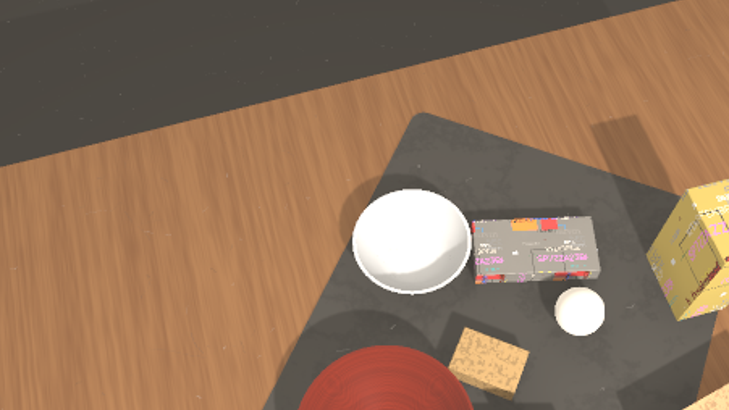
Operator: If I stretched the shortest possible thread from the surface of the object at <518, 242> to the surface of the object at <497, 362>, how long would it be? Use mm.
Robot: 53
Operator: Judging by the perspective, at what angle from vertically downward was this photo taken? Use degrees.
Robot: 31
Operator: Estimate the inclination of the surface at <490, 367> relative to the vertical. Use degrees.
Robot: 90
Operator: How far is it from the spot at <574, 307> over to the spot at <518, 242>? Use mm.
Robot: 87
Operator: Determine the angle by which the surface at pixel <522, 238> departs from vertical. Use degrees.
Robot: 90
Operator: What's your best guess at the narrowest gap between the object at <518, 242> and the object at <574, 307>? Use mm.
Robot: 19
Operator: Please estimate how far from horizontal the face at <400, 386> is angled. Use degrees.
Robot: 46
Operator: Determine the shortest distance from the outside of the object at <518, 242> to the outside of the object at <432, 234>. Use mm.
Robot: 8
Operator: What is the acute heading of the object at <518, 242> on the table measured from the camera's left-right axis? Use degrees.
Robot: 1
